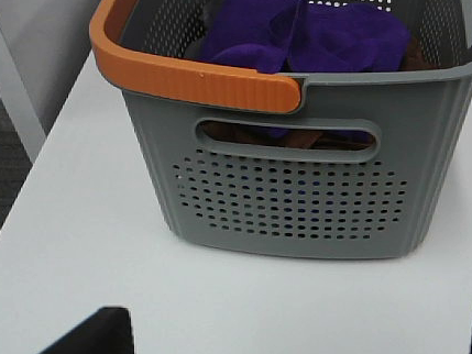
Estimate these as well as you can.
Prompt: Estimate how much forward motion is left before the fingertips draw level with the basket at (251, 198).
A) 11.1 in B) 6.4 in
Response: A

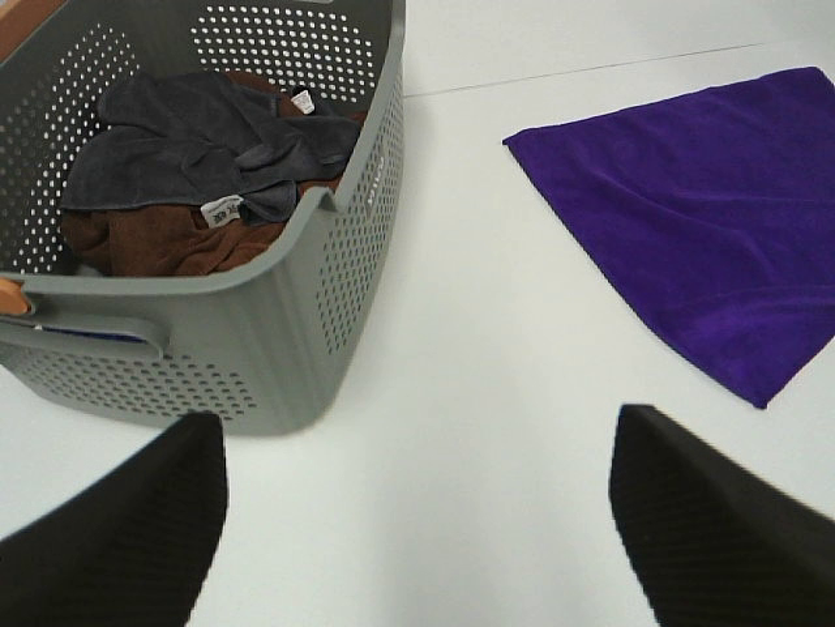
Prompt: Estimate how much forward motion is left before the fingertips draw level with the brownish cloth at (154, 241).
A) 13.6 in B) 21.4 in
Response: A

